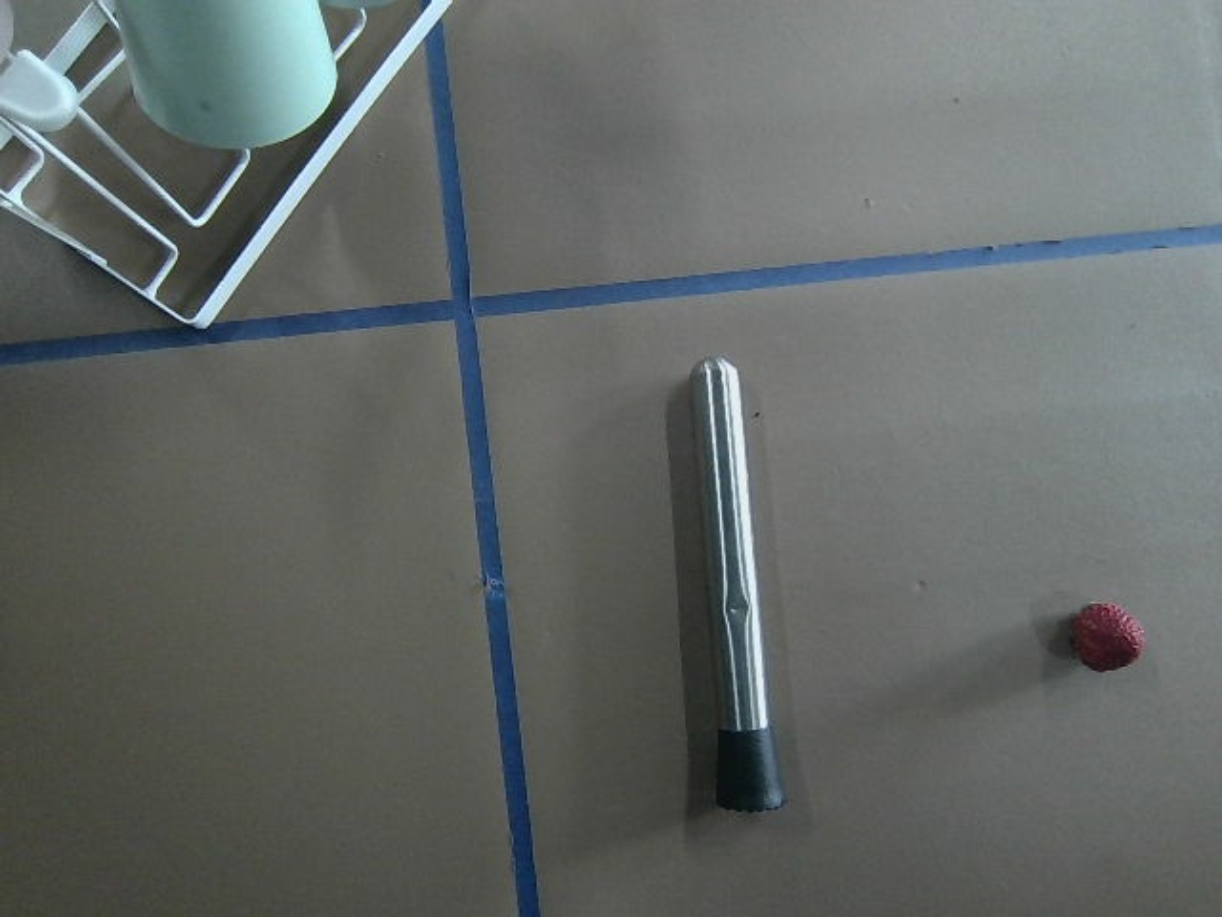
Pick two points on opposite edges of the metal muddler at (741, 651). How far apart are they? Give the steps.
True span ≈ 20.7 cm
Edge pixels: (723, 357), (751, 811)
Apparent span = √((751 - 723)² + (811 - 357)²) = 455 px
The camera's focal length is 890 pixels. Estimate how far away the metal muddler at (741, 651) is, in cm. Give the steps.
Depth = focal length · true span / apparent span = 890 · 20.7 / 455 = 40.5 cm
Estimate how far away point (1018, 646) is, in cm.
43.6
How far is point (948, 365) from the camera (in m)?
0.443
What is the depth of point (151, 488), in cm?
41.3
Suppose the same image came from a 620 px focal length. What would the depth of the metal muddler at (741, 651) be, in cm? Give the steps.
Depth = focal length · true span / apparent span = 620 · 20.7 / 455 = 28.2 cm
